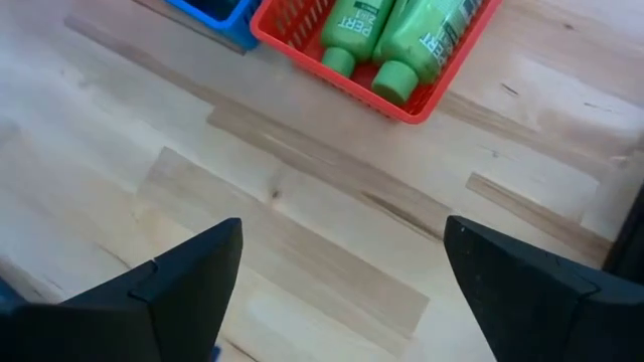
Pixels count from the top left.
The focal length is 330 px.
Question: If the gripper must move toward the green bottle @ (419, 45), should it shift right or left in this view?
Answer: right

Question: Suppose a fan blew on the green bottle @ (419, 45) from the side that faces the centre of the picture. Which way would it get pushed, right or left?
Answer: right

